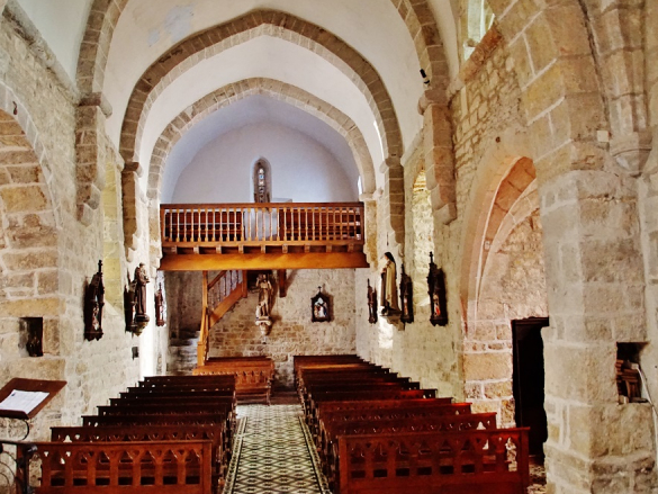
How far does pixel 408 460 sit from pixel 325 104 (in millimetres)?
10000

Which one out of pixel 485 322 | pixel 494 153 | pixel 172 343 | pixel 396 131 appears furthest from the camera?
pixel 172 343

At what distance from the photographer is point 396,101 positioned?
34.5 ft

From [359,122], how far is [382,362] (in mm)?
5144

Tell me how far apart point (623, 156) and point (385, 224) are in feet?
26.4

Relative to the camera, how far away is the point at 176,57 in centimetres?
1066

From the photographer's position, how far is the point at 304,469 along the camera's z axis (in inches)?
303

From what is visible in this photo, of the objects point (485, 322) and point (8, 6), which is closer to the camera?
point (8, 6)

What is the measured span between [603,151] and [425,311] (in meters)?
5.47

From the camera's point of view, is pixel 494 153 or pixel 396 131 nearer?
pixel 494 153

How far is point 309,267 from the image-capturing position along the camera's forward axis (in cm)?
1383

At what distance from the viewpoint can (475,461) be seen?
5.43 m

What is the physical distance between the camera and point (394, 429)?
19.9ft

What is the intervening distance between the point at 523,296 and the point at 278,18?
6.54 m

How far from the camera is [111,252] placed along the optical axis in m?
10.0

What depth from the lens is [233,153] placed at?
59.2 feet

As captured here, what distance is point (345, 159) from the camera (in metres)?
17.8

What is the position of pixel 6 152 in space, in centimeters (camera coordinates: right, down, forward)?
(-321, -94, 605)

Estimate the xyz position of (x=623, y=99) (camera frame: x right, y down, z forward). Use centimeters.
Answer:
(196, -98, 425)

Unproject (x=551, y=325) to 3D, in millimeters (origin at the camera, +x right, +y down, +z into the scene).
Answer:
(1620, 574, 4615)

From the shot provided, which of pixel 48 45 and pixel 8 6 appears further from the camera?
pixel 48 45

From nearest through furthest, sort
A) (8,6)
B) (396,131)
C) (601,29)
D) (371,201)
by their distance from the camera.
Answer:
(601,29)
(8,6)
(396,131)
(371,201)

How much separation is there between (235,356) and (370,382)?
8466mm
